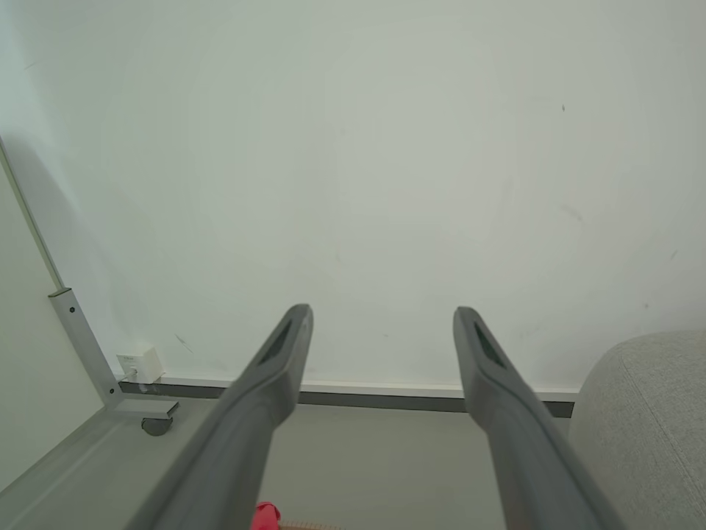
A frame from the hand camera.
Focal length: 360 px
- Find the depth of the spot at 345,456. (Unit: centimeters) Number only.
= 71.6
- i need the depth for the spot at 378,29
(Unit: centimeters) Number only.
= 56.7
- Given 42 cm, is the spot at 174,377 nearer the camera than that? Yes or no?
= no
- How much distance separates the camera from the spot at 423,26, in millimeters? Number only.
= 546
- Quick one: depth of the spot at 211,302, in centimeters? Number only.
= 86.7
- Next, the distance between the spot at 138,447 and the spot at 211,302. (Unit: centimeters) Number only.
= 38.7
